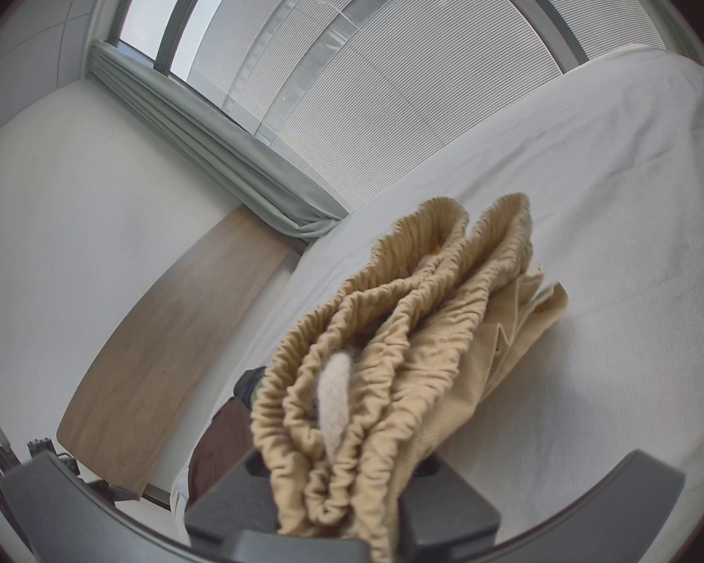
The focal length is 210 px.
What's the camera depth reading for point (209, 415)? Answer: about 66.1 cm
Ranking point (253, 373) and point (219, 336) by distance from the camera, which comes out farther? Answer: point (219, 336)
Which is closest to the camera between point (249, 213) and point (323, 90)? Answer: point (323, 90)
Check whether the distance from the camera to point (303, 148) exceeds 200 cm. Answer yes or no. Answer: no
